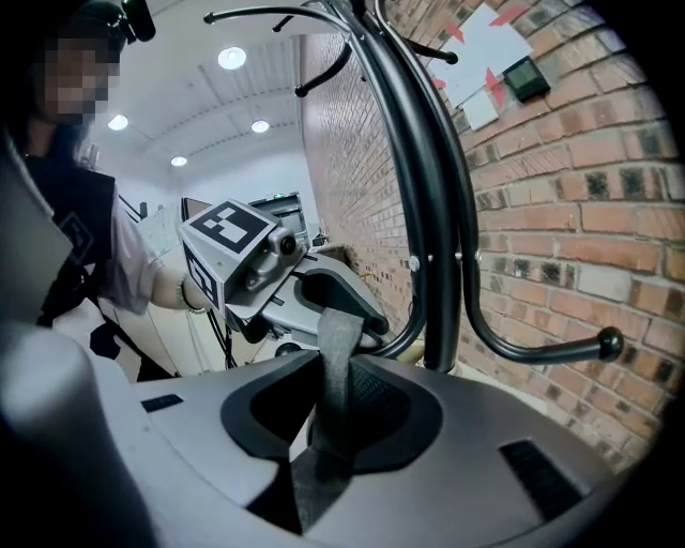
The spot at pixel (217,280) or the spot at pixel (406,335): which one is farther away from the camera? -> spot at pixel (406,335)
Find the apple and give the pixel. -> can't see any apple
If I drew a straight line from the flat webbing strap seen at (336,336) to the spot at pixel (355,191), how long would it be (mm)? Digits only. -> 1381
